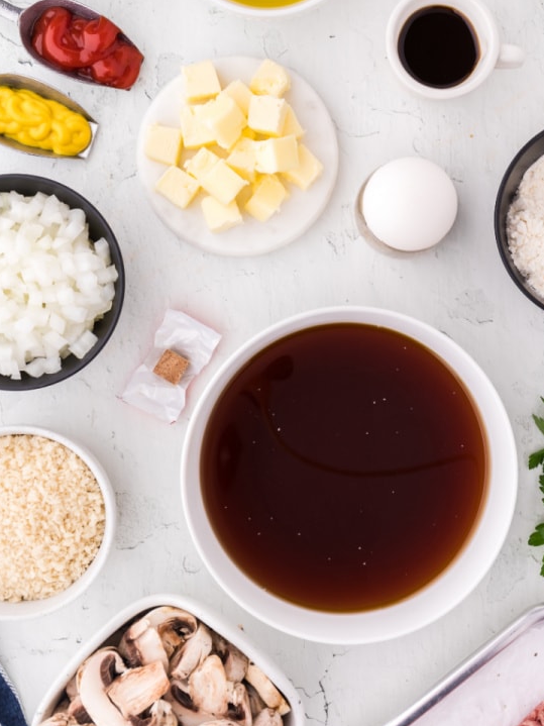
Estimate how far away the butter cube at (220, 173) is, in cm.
66.4
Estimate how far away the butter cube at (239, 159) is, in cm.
66.8
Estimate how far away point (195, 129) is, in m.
0.670
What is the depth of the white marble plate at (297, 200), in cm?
68.2
